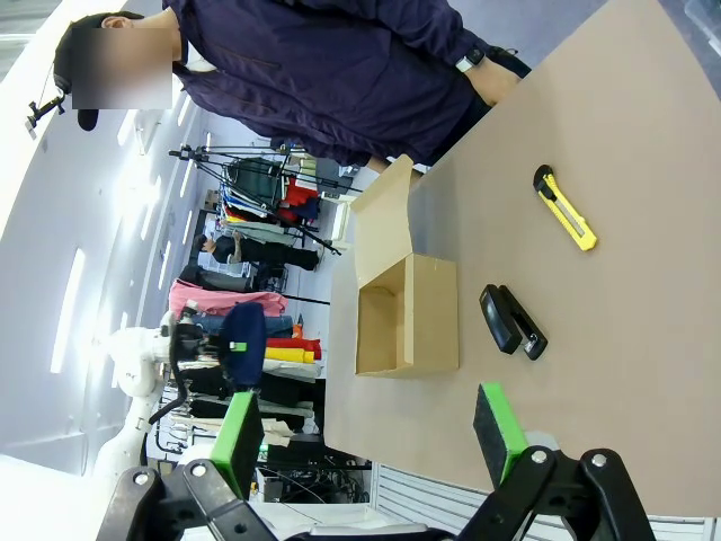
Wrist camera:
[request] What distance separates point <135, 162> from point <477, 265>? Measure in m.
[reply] 5.075 m
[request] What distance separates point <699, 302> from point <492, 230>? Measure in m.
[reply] 0.353 m
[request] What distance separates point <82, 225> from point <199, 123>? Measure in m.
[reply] 2.508 m
